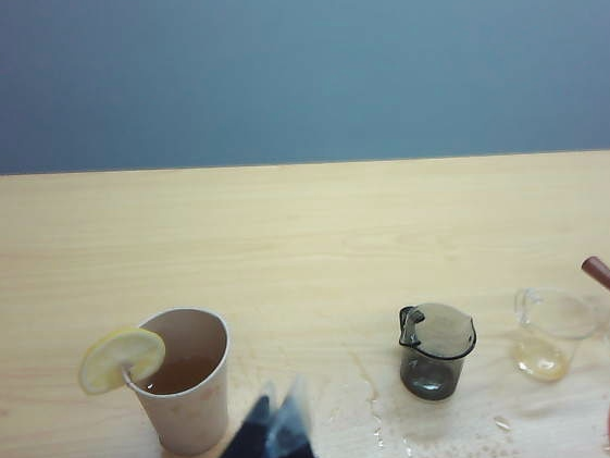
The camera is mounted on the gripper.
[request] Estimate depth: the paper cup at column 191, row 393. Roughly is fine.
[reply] The paper cup at column 191, row 393 sits about 325 mm away.
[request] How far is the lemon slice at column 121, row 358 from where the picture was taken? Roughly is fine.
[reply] Around 334 mm.
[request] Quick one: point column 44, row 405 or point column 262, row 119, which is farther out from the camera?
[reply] I think point column 262, row 119.
